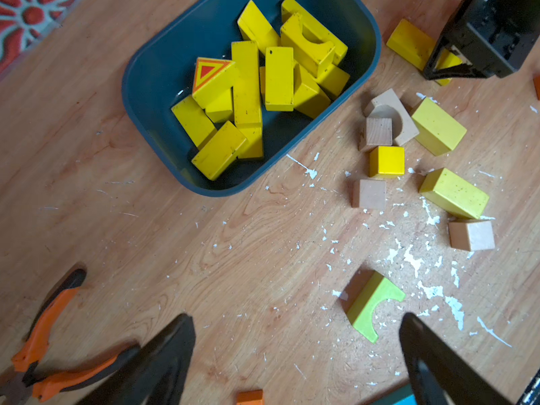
How far do you have to raise or lower the gripper, in its own frame, to point straight at the blue bin @ [157, 79]? Reply in plain English.
In the gripper's frame, the blue bin @ [157, 79]'s up/down displacement from the approach line is 8.3cm up.

Relative to the gripper's current aim, how far over and up or down is the yellow cube @ [386, 156]? Reply in plain English.
To center the yellow cube @ [386, 156] on the tool axis, the gripper moves 10.3cm to the right and 1.1cm up.

What two moves in the plane at right angles to the fingers would put the TCP in line with the red-edged triangle @ [209, 66]? Reply in plain English.
The gripper is lined up with the red-edged triangle @ [209, 66] once it moves 8.5cm to the left and 9.4cm up.

Along the approach axis only, how far from the fingertips to the yellow block @ [445, 189]? Reply in plain English.
In the pointing direction, the distance still to close between the jaws and the yellow block @ [445, 189] is 16.4cm.

L/R offset to the yellow block @ [445, 189] from the tips? Reply in plain English.
The left-right offset of the yellow block @ [445, 189] with respect to the end effector is 16.6cm to the right.

The blue bin @ [157, 79], relative to the gripper: left side or right side? Reply in plain English.
To grasp the blue bin @ [157, 79], the jaws have to slide left.

How far to go forward till I'm level with the blue bin @ [157, 79]? Reply in plain English.
Measured along the approach axis, the fingertips are short of the blue bin @ [157, 79] by 21.1cm.

